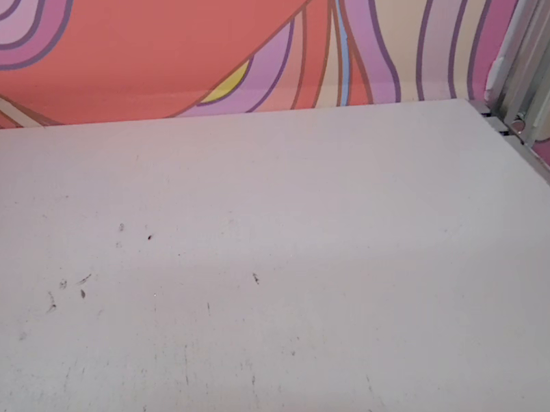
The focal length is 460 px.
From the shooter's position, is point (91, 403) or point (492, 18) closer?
point (91, 403)

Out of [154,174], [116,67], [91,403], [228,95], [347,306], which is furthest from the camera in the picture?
[228,95]

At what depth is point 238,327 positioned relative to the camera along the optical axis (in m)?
0.23

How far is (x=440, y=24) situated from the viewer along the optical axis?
435 mm

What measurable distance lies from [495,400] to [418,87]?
30.8 centimetres

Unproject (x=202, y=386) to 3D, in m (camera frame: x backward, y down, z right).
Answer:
(-0.204, 0.078, -0.035)

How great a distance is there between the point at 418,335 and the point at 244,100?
26.8cm

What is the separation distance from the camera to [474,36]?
0.45 meters

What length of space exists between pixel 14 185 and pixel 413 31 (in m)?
0.35

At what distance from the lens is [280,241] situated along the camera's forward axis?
28.4 cm

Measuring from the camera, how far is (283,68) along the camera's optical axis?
431 mm

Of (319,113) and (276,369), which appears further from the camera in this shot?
(319,113)

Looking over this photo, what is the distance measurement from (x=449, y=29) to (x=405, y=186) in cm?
17.5

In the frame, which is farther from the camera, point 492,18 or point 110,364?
point 492,18

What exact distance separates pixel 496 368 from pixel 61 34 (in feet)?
1.25

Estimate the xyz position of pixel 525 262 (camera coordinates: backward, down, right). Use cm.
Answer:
(-28.5, 3.2, 13.7)

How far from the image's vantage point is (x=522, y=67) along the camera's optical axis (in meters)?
0.45

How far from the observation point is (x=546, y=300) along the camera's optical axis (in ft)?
0.87

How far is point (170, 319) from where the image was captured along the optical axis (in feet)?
0.76

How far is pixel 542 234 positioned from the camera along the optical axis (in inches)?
11.98

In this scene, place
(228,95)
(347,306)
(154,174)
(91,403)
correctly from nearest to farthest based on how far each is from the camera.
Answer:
(91,403), (347,306), (154,174), (228,95)

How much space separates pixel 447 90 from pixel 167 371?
1.224 feet

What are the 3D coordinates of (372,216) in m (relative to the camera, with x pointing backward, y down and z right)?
(-0.308, 0.008, 0.058)
